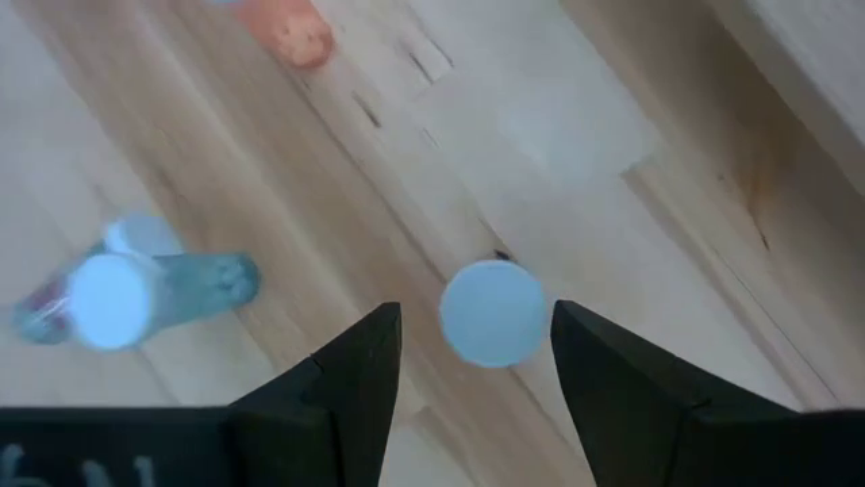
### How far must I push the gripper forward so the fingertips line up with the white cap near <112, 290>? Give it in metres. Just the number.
0.010

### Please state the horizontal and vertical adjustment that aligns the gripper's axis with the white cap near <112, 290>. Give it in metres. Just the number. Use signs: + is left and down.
(0.099, -0.003)

